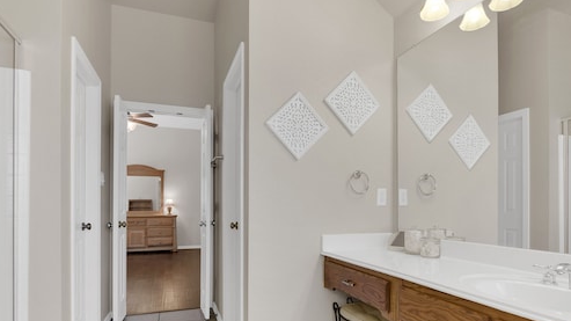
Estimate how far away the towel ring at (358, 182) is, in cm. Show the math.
Edge pixels: (358, 169), (358, 195)
Actual span ≈ 16.8 cm
Apparent span = 195 - 169 = 26 px
Focal length ≈ 340 px
Distance from the camera = focal length * actual span / apparent span = 340 * 16.8 / 26 = 219.7 cm
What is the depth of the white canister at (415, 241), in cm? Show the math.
Edge pixels: (414, 229), (414, 254)
Actual span ≈ 14.7 cm
Apparent span = 254 - 229 = 25 px
Distance from the camera = focal length * actual span / apparent span = 340 * 14.7 / 25 = 199.9 cm
